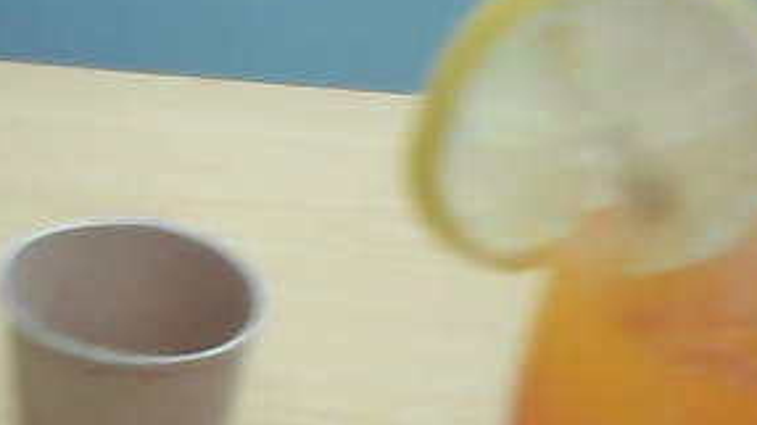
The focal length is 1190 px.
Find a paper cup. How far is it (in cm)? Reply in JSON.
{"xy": [133, 312], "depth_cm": 36.5}
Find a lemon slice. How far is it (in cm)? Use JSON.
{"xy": [626, 80], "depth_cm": 17.4}
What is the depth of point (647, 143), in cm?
17.7
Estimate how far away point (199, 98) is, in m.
0.71
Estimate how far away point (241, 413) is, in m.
0.43
